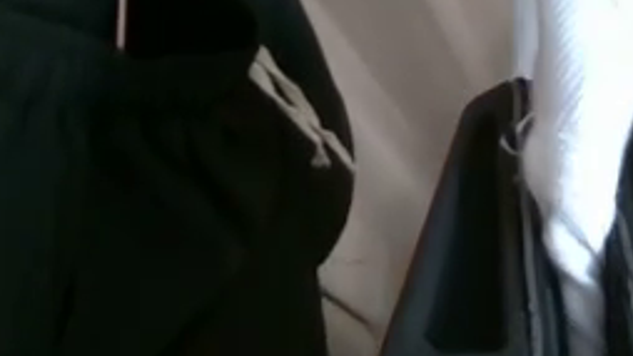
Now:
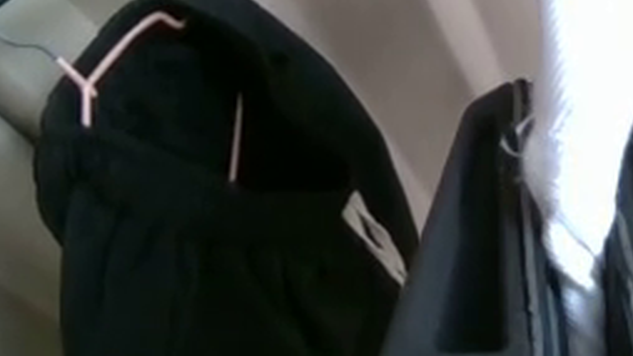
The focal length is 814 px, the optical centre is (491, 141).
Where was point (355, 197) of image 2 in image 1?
[261, 53]
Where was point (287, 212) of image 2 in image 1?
[185, 76]
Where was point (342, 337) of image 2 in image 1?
[256, 202]
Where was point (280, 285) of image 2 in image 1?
[183, 154]
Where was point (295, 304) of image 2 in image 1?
[201, 173]
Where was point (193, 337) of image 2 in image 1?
[88, 220]
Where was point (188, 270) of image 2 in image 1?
[74, 147]
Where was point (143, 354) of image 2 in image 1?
[31, 244]
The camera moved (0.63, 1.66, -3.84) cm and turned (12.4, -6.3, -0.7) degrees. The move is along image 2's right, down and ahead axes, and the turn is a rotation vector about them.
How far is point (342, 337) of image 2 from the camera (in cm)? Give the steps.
In image 1: (256, 202)
Lens distortion: small
Corrected for the turn = (256, 202) rotated by (-12.4, 6.3, 0.7) degrees = (342, 379)
Shift in y = 379 − 337 = 42 px
Pixels from centre = 379 − 141 = 238 px
Depth = (focal length × move down − pixels from centre × move ahead) / shift = (814 × 1.66 − 238 × (-3.84)) / 42 = (1351.24 − (-913.92)) / 42 = 2265.16 / 42 = 53.9 cm
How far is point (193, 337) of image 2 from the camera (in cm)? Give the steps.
In image 1: (88, 220)
Lens distortion: small
Corrected for the turn = (88, 220) rotated by (-12.4, 6.3, 0.7) degrees = (178, 392)
Shift in y = 392 − 337 = 55 px
Pixels from centre = 392 − 141 = 251 px
Depth = (focal length × move down − pixels from centre × move ahead) / shift = (814 × 1.66 − 251 × (-3.84)) / 55 = (1351.24 − (-963.84)) / 55 = 2315.08 / 55 = 42.1 cm
